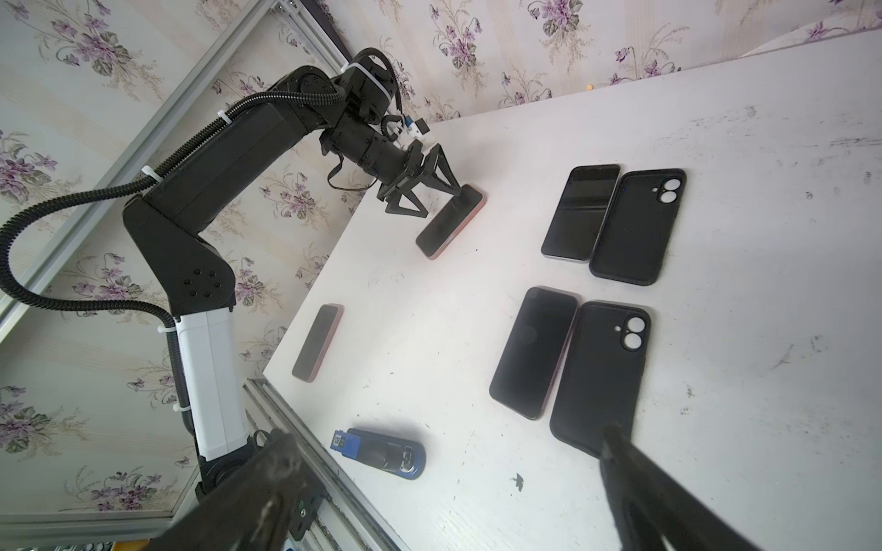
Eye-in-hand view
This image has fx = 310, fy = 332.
**If someone looks at this photo as it is, which side, right or left, should they search for the black case @ (x=638, y=224)?**
right

**To slide the black case @ (x=638, y=224) away from the centre of the photo, which side of it should you push on, left or right?**
left

